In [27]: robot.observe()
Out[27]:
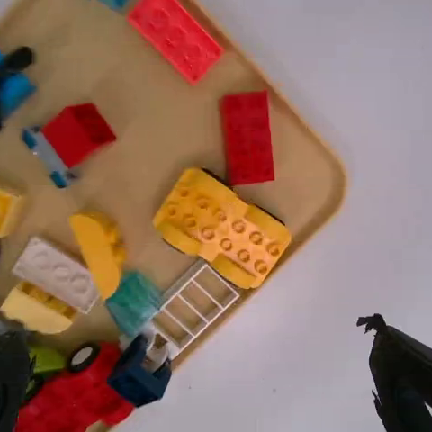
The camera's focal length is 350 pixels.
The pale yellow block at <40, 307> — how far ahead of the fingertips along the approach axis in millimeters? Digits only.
125
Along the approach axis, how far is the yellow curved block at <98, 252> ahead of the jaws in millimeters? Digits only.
140
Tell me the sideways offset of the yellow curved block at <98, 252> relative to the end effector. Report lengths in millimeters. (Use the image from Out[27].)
left: 71
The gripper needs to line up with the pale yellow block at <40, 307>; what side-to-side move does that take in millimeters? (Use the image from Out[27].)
left: 114
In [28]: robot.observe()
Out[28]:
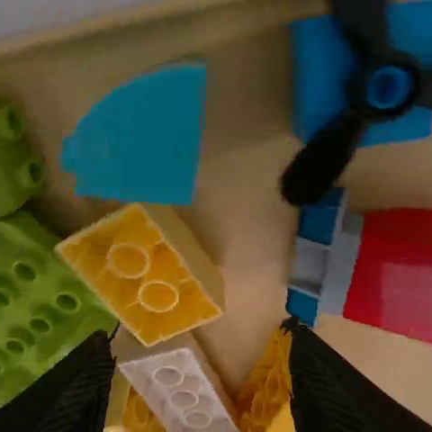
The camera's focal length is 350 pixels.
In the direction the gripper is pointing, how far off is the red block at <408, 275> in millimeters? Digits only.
16
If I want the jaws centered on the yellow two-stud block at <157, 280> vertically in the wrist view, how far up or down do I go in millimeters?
up: 6
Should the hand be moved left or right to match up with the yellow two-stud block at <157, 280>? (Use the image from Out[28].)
left
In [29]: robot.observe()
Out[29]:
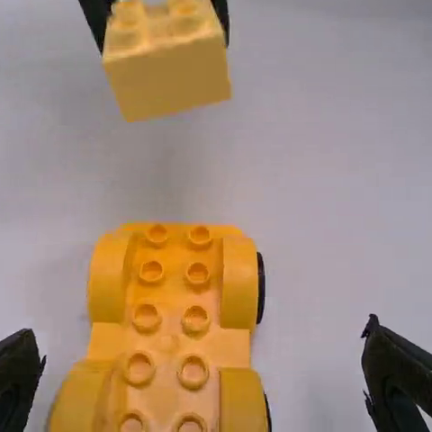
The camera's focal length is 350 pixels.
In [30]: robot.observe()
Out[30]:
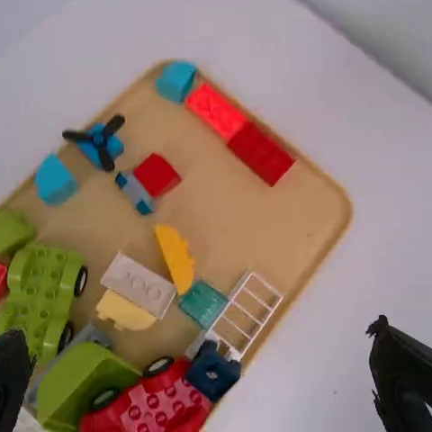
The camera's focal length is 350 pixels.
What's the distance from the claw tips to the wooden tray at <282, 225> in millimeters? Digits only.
279
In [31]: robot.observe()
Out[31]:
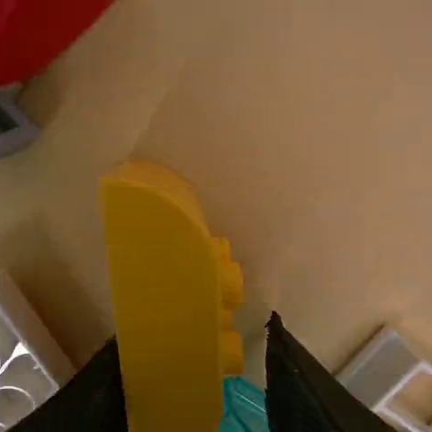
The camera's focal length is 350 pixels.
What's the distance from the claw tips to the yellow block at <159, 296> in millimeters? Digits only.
35
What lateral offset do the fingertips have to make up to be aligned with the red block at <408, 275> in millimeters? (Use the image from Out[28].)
right: 62
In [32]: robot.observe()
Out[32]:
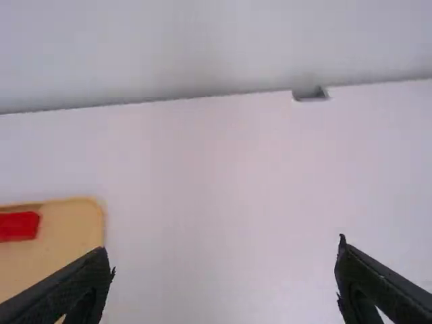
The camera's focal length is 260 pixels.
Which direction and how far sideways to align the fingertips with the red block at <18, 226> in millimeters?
left: 252
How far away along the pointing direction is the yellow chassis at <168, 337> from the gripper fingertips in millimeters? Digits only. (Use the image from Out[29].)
12
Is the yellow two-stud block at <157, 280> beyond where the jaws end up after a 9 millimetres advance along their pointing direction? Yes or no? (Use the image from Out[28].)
yes
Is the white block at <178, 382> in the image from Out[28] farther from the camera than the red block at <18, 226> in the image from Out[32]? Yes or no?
no
